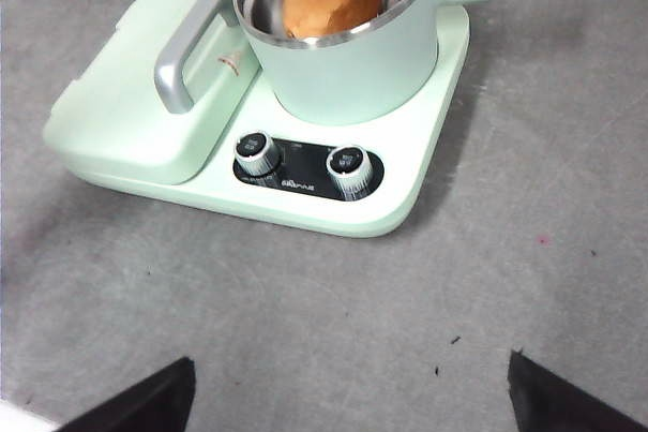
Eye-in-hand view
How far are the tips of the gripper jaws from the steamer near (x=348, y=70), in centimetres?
28.9 centimetres

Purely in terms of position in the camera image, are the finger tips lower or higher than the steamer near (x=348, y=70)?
lower

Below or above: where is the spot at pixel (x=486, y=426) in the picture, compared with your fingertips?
below

